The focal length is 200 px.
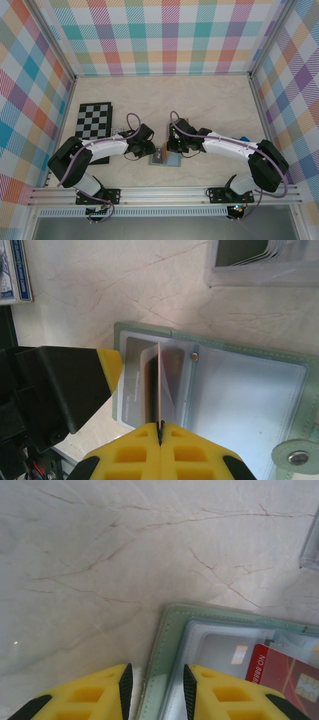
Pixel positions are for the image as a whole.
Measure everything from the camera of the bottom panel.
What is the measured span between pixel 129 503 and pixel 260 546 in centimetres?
7.1

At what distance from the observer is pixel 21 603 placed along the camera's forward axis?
0.070 metres

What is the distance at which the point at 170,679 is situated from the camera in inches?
4.08

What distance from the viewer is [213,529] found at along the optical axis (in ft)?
0.292

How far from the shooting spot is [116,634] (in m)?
0.087

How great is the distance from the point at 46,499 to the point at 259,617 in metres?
0.118

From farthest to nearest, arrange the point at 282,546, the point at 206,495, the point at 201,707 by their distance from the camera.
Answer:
the point at 282,546
the point at 206,495
the point at 201,707

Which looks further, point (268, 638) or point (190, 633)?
point (268, 638)

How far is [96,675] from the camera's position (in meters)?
0.076

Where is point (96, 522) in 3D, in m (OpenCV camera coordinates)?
(-0.022, -0.029, 0.072)

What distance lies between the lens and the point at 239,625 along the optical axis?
0.110 m

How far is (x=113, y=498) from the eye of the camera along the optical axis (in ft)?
0.233

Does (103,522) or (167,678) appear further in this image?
(167,678)

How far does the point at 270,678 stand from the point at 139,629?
0.085 m

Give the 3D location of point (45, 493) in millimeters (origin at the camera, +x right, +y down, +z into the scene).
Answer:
(-36, -35, 64)

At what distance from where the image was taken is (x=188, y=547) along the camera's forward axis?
0.087 meters

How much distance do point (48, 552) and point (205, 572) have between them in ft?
0.219
